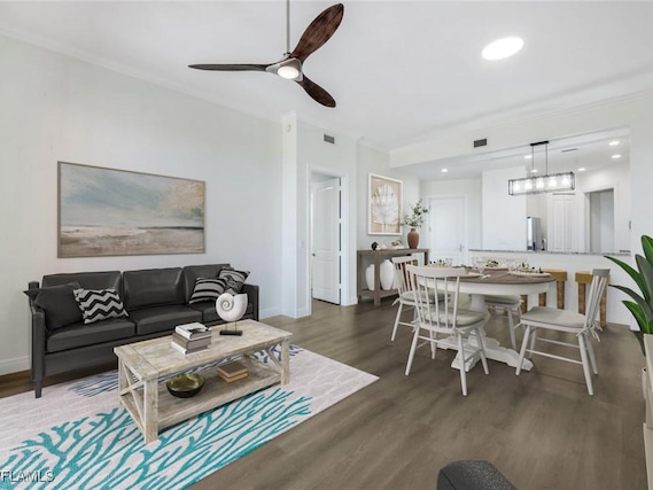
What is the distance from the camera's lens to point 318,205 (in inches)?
236

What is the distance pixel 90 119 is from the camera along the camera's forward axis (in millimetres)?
3310

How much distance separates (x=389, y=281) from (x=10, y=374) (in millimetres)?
5000

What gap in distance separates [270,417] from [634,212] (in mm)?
4599

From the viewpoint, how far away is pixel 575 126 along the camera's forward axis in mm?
4009

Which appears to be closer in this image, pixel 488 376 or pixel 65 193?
pixel 488 376

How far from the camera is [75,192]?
3.23 metres

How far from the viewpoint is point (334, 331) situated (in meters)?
4.01

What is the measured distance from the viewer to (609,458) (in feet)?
5.37

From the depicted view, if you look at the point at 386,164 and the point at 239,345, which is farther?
the point at 386,164

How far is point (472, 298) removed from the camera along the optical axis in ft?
10.3

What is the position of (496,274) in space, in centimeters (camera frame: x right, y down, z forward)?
(164, 29, 292)

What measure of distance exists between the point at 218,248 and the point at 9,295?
1.96m

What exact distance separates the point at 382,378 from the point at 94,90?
401cm

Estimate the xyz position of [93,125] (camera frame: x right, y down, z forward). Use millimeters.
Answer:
(-2375, -1224, 3327)

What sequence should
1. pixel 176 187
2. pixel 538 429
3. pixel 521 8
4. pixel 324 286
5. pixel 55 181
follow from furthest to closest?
pixel 324 286
pixel 176 187
pixel 55 181
pixel 521 8
pixel 538 429

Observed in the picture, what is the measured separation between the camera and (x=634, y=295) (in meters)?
2.23

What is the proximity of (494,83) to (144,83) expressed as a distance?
4014 mm

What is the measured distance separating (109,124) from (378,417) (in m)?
3.83

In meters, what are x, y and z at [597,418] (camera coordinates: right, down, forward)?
(1.82, 1.16, 2.00)

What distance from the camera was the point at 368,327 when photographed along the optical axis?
4.13 m

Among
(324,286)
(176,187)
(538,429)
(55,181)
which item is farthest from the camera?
(324,286)

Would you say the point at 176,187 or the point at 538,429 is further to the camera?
the point at 176,187
